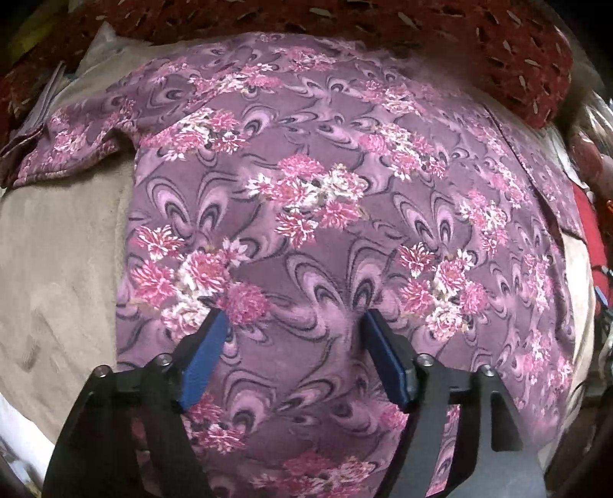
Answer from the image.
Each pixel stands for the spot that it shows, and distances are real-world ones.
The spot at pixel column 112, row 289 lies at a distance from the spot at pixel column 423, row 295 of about eighteen centimetres.
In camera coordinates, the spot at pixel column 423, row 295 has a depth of twelve centimetres.
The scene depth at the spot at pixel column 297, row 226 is thirteen centimetres.
